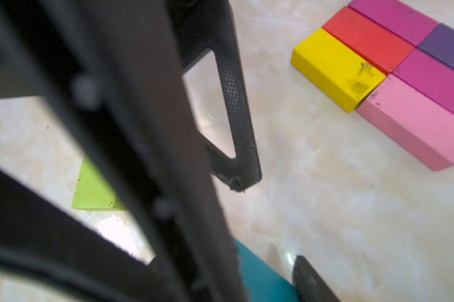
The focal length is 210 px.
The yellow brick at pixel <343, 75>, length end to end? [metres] 0.059 metres end to end.
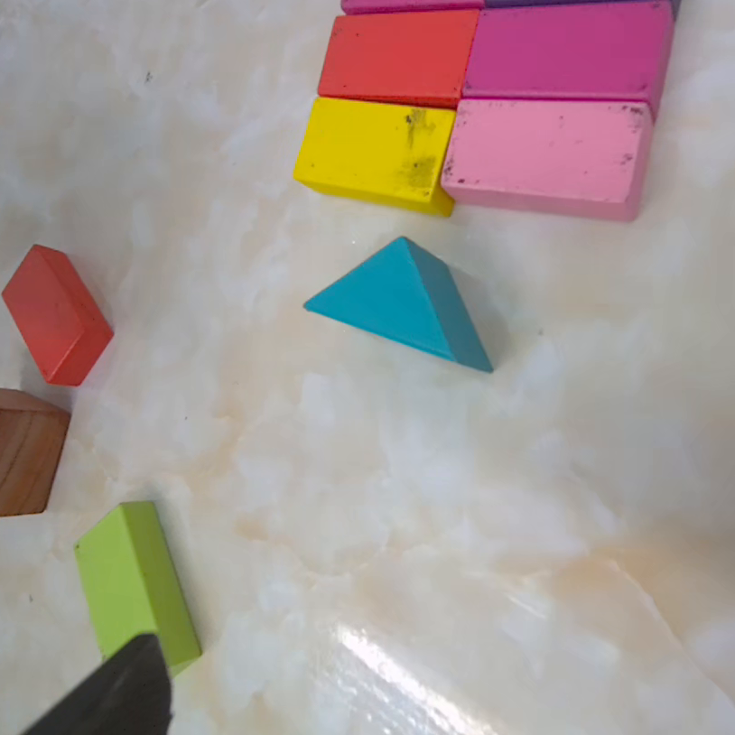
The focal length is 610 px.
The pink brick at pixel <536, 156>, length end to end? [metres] 0.061 metres end to end.
